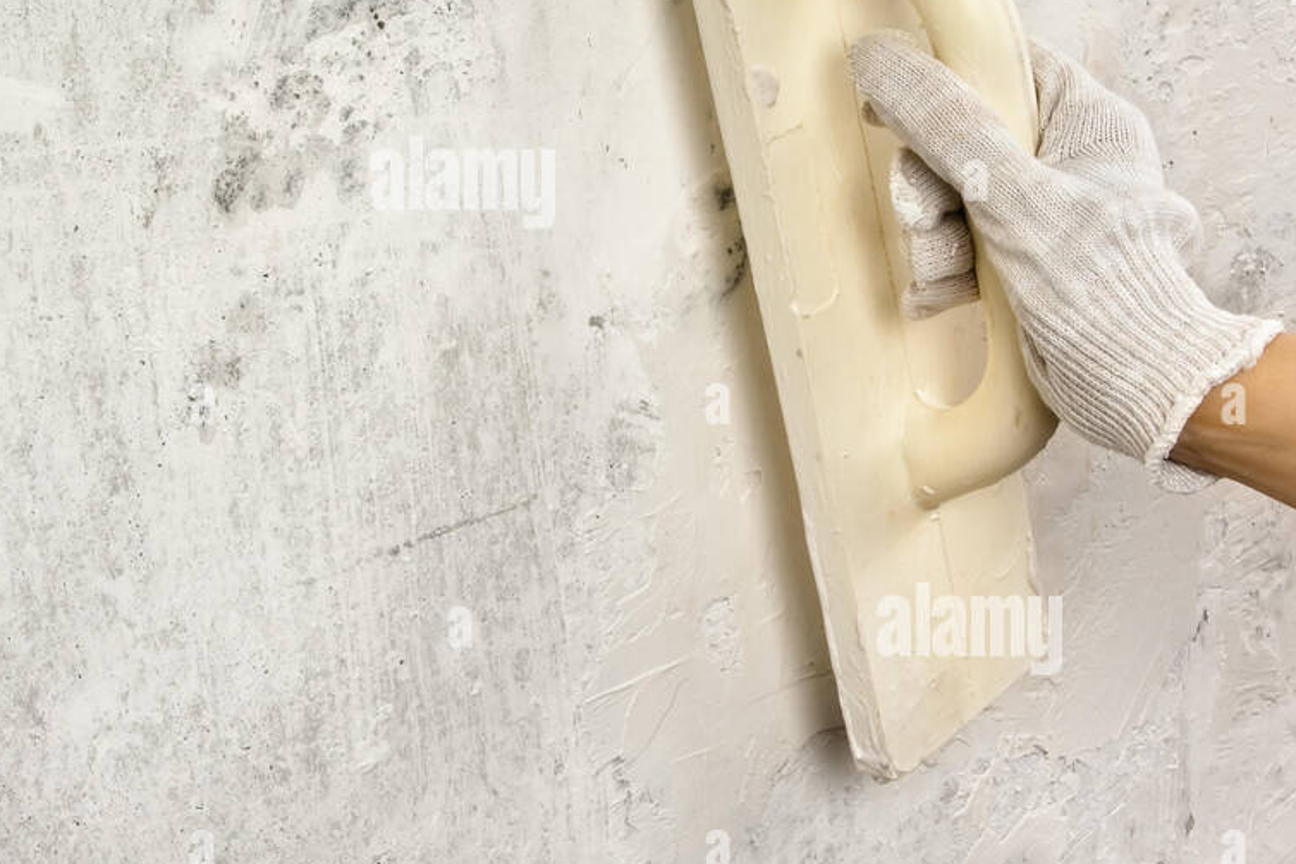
[request] Could you figure out which of the point at (1283, 222) and the glove ribbed cuff is farther away? Reply in plain English.
[reply] Of the point at (1283, 222) and the glove ribbed cuff, the one with the larger depth is the point at (1283, 222).
[request] Could you estimate how far the white knit glove is from the camera? Report lengths in centimetres. Reply in plain English.
[reply] From the lens, the white knit glove is about 74.0 centimetres away.
[request] The trowel handle seen at (997, 78) closer than 100 centimetres to the lens? True or false?
[reply] true
[request] At what distance from the camera does the plastering trowel appear? Report lengths in centimetres. Reply in plain English.
[reply] Measured from the camera, the plastering trowel is 78.0 centimetres away.
[request] Looking at this photo, what's the depth of the point at (483, 825)? Report lengths in centimetres. Reply in plain English.
[reply] Looking through the camera, the point at (483, 825) is about 78.0 centimetres away.
[request] How far does the glove ribbed cuff seen at (1161, 361) sit from the plastering trowel seen at (812, 146)? Report lengths in centimetres. Reply in plain English.
[reply] The distance from the plastering trowel seen at (812, 146) to the glove ribbed cuff seen at (1161, 361) is 13.3 centimetres.
[request] Depth to the point at (868, 83), please. Report lengths in centimetres. Reply in plain English.
[reply] Looking through the camera, the point at (868, 83) is about 76.8 centimetres away.
